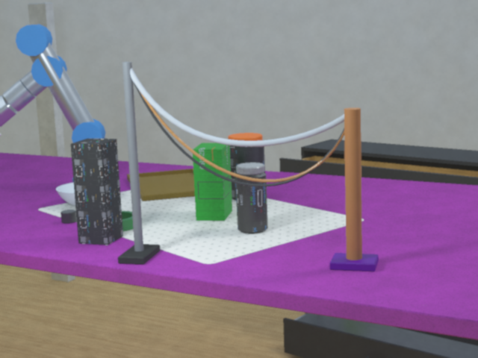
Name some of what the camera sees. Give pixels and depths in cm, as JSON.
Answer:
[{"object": "tray", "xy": [166, 184], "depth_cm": 225.3}, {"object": "cylinder", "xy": [68, 216], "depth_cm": 188.6}]

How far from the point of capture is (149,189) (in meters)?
2.206

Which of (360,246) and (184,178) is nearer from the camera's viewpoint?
(360,246)

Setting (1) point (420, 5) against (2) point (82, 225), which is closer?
(2) point (82, 225)

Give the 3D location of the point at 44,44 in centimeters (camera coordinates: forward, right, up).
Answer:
(213.9, -48.7, 33.7)

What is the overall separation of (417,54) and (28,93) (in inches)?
119.86

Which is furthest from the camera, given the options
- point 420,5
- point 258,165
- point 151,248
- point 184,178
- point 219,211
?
point 420,5

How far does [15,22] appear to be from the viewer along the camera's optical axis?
451.3cm

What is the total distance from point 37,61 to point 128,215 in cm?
54.4

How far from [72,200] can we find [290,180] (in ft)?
2.328

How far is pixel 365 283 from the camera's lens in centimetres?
141.7

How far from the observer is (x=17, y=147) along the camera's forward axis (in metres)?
4.642

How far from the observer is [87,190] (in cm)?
169.2

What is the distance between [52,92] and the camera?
7.172 feet

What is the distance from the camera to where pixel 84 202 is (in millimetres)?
1699

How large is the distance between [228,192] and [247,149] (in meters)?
0.151

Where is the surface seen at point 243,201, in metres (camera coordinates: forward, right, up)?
(1.729, 0.010, -0.045)

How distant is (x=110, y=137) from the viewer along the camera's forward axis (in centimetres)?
468.4
